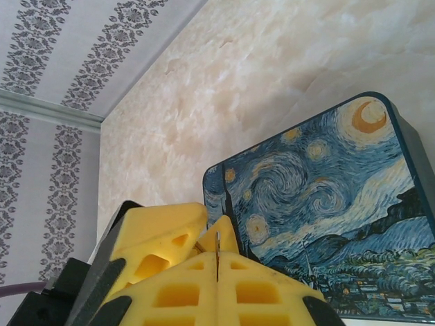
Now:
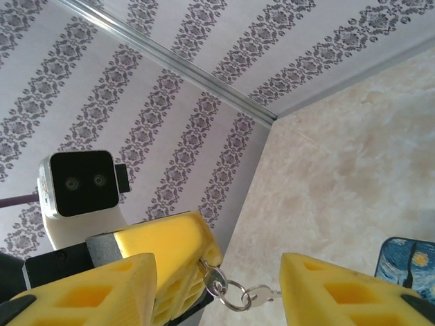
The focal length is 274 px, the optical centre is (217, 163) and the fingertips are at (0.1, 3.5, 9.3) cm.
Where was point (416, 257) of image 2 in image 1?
[227, 175]
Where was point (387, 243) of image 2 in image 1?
[205, 176]
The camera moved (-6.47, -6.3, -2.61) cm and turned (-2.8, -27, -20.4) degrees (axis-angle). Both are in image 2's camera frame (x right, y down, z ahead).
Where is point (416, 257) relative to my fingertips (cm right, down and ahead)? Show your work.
In image 1: (227, 175)
Lens distortion: small
With the camera's turn undone = (227, 175) rotated by (2.8, 27, 20.4) degrees = (363, 191)
Parallax in y = 191 - 257 = -66 px
Pixels from centre = 191 - 163 = 28 px
Depth = (focal length × move down - pixels from centre × move ahead) / parallax = (274 × (-6.3) - 28 × (-2.61)) / (-66) = (-1726.2 - (-73.08)) / (-66) = -1653.12 / (-66) = 25.0 cm
Right of the camera ≈ 18.6 cm
Down from the camera ≈ 8.7 cm
From the fingertips = (right, down, depth) - fingertips = (18.6, 8.7, 25.0) - (0.1, 3.5, 9.3) = (18.5, 5.2, 15.7) cm
Between the fingers? no
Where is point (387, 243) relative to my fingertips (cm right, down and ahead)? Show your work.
In image 1: (205, 176)
Lens distortion: small
With the camera's turn undone = (205, 176) rotated by (2.8, 27, 20.4) degrees = (337, 182)
Parallax in y = 182 - 243 = -61 px
Pixels from centre = 182 - 163 = 19 px
Depth = (focal length × move down - pixels from centre × move ahead) / parallax = (274 × (-6.3) - 19 × (-2.61)) / (-61) = (-1726.2 - (-49.59)) / (-61) = -1676.61 / (-61) = 27.5 cm
Right of the camera ≈ 17.4 cm
Down from the camera ≈ 8.1 cm
From the fingertips = (right, down, depth) - fingertips = (17.4, 8.1, 27.5) - (0.1, 3.5, 9.3) = (17.3, 4.6, 18.2) cm
Between the fingers? no
